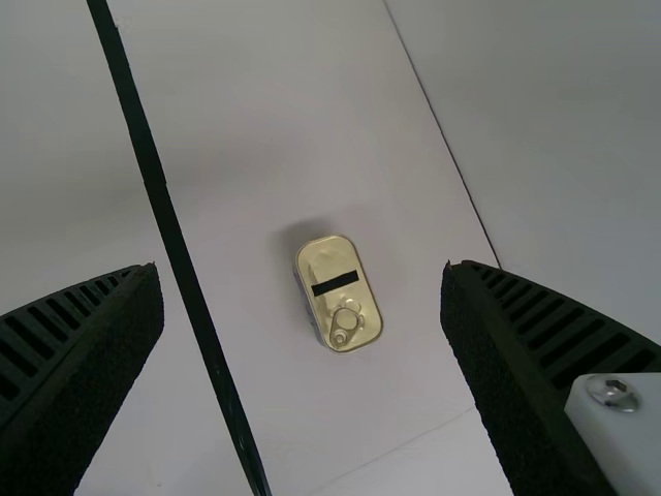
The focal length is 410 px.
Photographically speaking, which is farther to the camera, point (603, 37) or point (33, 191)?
point (33, 191)

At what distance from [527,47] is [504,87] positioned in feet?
0.132

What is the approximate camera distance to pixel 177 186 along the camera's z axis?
391mm

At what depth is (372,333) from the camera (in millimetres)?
351

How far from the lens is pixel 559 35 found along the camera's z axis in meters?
0.305

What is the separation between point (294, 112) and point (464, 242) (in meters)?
0.230

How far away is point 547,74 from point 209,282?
340 mm

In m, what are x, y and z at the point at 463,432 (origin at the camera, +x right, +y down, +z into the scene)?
(0.130, 0.182, 0.398)

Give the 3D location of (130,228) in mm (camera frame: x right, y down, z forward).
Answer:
(-186, -17, 375)

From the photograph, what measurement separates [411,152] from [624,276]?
0.233 metres

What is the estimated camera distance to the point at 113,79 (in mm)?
401

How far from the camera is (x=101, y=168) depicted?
381 millimetres

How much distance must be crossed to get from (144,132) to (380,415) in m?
0.357

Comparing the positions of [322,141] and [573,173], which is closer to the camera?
[573,173]

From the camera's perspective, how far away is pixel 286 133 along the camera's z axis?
42.5 cm

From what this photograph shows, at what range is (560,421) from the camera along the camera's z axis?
0.062m

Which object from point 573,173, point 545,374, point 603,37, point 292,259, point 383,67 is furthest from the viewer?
point 383,67

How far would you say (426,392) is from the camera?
398 mm

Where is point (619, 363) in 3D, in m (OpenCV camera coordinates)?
(0.051, 0.020, 0.071)

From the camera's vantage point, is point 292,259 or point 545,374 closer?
point 545,374

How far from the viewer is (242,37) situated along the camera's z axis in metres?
0.439

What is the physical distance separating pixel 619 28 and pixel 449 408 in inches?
13.41

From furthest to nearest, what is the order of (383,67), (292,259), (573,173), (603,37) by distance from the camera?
1. (383,67)
2. (292,259)
3. (573,173)
4. (603,37)
